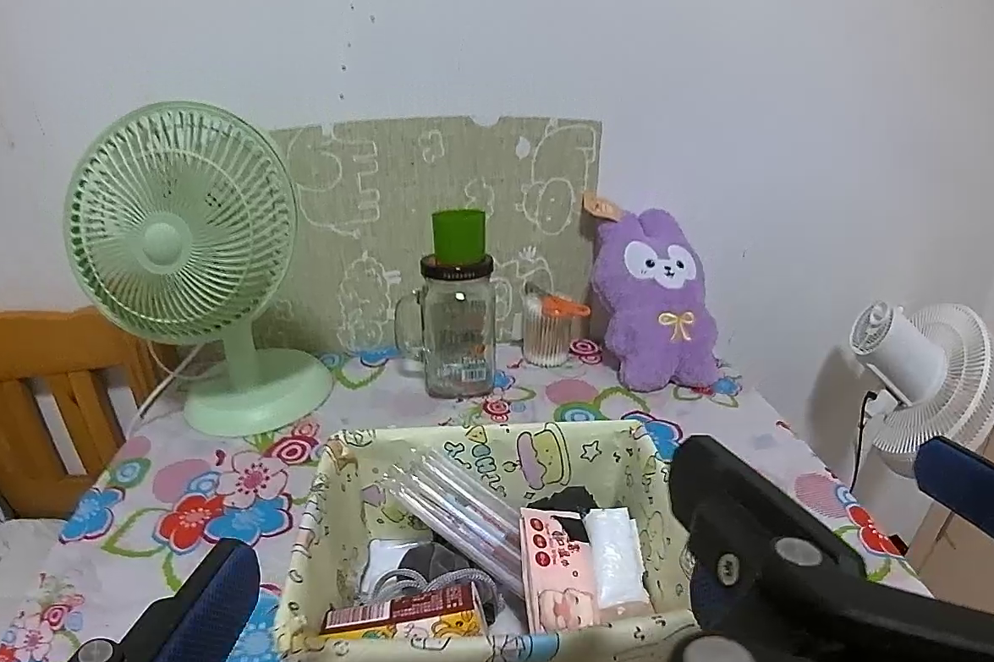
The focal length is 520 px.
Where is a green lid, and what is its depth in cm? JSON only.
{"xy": [458, 229], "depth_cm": 46.8}
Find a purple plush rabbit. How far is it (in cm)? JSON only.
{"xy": [646, 270], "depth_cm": 53.9}
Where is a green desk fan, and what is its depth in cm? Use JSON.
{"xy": [181, 206], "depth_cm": 33.3}
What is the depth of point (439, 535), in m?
0.289
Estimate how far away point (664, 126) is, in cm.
54.9
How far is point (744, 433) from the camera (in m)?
0.468
